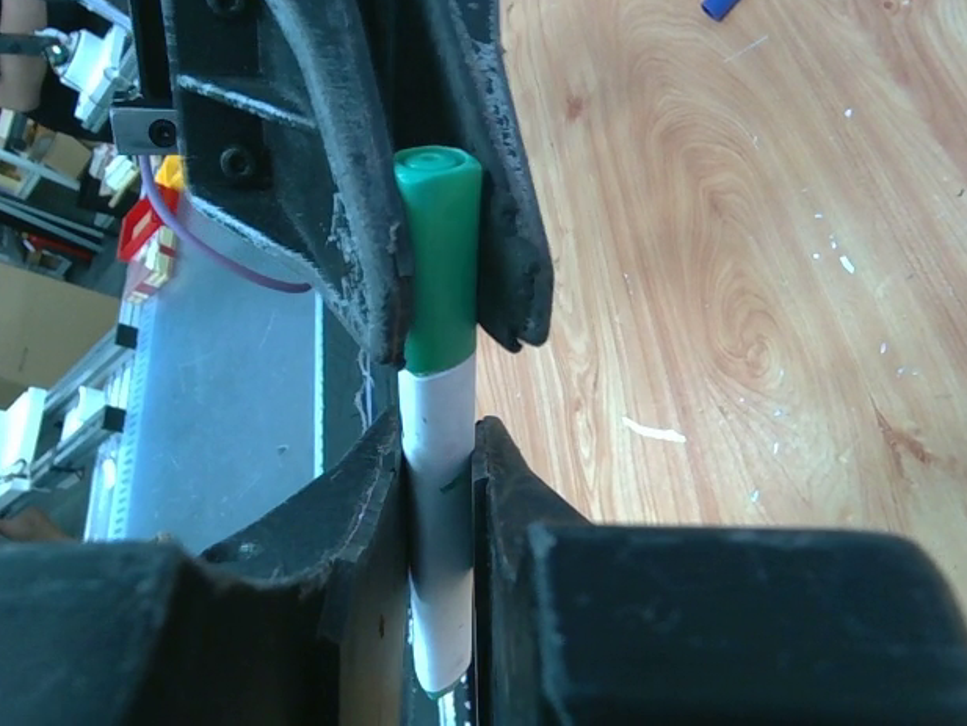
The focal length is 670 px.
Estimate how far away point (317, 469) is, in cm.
48.1
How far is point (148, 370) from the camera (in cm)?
77.4
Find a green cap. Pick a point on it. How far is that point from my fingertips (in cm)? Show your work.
Where the fingertips would meet: at (444, 427), depth ≈ 14.9 cm
Green cap: at (438, 173), depth ≈ 8.7 cm
Ahead = object depth − fingertip depth = 8.7 − 14.9 = -6.2 cm
Right of the fingertips ≈ 0.2 cm
Down from the fingertips ≈ -4.0 cm
Total distance = √(ahead² + right² + down²) = √((-6.2)² + 0.2² + (-4.0)²) = 7.4 cm
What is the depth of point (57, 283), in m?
3.369
